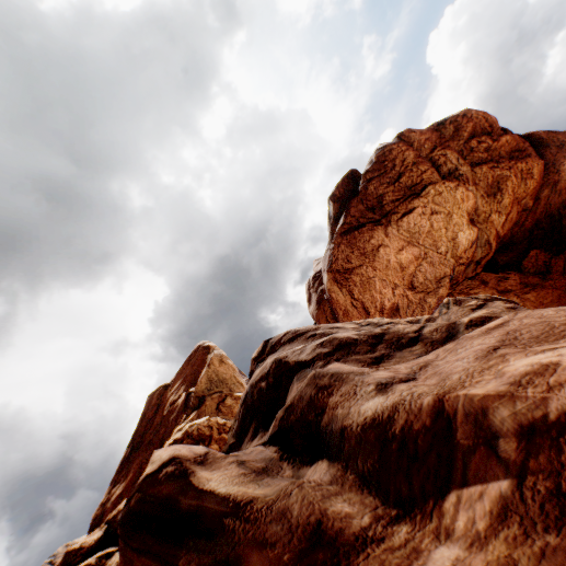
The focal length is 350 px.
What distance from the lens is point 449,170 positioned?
28.8 m

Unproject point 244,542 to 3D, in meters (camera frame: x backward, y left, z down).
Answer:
(-4.69, 0.53, 3.62)

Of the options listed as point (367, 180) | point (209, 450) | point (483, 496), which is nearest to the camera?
point (483, 496)

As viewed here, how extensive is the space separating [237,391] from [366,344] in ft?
54.0

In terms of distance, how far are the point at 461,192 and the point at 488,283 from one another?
11.1 meters

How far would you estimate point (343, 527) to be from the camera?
4.25 m

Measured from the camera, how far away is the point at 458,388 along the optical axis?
14.6 feet

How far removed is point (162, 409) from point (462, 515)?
25855 millimetres

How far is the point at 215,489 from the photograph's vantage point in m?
5.96

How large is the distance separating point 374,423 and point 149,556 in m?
4.26

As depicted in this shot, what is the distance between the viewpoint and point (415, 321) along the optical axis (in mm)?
12264

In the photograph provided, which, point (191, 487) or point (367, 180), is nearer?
point (191, 487)

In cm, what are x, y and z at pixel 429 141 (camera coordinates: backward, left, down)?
(-2971, -1224, -1168)

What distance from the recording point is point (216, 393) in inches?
887

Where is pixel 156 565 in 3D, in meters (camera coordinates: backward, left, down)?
(-5.29, 1.99, 4.44)

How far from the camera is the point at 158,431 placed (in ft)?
80.2

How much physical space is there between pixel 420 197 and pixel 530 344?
24863mm

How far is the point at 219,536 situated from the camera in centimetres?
504

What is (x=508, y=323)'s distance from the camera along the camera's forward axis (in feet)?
21.7

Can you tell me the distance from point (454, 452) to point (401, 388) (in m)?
1.61

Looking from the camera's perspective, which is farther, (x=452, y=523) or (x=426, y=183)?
(x=426, y=183)

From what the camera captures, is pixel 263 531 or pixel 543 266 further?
pixel 543 266

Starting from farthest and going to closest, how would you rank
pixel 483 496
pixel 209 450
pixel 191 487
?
1. pixel 209 450
2. pixel 191 487
3. pixel 483 496
